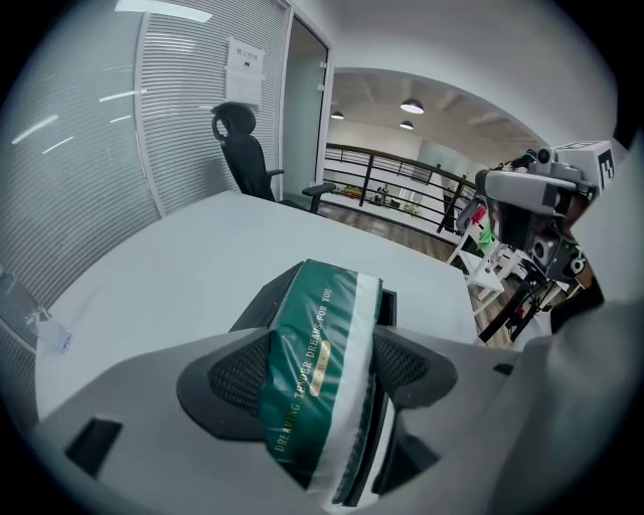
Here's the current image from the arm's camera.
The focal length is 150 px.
I'd like to know which is nearer the camera: the spot at pixel (429,297) or the spot at pixel (412,214).
spot at pixel (429,297)
So which is further, the spot at pixel (442,221) or the spot at pixel (264,231)?
spot at pixel (442,221)
The spot at pixel (246,263): more than 10 cm from the lens or not? Yes or no?
yes
From this vantage point, how far off is the spot at pixel (361,227) (cm)? Number only.
205.4
